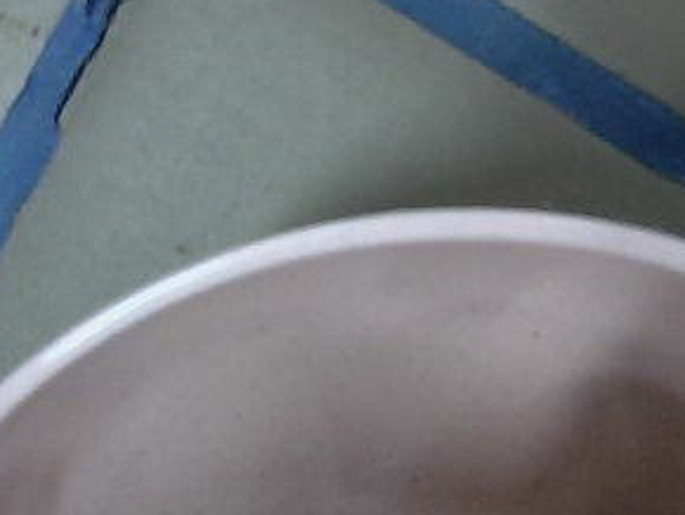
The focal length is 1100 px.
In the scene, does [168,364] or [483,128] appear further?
[483,128]

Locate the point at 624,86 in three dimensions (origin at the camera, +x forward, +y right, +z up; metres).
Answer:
(0.178, 0.046, 0.028)

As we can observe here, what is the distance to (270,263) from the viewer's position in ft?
0.364

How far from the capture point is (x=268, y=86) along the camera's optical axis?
182 millimetres

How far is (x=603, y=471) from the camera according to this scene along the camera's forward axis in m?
0.178

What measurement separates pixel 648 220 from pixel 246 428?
2.94 inches

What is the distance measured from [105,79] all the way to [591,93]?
0.080 metres

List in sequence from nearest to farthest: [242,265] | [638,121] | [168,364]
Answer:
[242,265] < [168,364] < [638,121]

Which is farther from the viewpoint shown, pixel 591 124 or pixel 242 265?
pixel 591 124

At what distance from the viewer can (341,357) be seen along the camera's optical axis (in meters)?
0.172

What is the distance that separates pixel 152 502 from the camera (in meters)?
0.174

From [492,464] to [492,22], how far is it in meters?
0.073

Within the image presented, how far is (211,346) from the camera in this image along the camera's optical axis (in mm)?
158

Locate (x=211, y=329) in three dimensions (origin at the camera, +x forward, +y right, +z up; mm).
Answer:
(154, -18, -10)

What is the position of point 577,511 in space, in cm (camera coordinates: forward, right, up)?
(18.2, 4.0, -4.3)

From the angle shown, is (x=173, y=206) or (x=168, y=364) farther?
(x=173, y=206)

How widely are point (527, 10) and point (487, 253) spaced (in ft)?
0.161

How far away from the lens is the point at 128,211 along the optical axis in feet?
0.611

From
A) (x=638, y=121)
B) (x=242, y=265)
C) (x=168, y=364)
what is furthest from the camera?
(x=638, y=121)

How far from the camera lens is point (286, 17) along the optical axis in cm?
18.0

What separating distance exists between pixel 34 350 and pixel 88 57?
5.1 centimetres

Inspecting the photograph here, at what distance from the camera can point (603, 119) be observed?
17.9 cm
